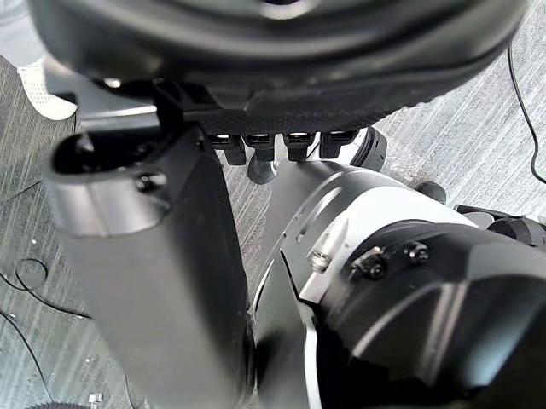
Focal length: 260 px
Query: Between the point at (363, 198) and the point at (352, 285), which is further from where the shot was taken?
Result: point at (363, 198)
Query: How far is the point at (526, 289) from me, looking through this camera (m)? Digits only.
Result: 0.076
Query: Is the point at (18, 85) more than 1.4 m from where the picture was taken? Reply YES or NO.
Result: NO
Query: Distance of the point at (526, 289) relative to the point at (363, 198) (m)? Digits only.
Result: 0.064
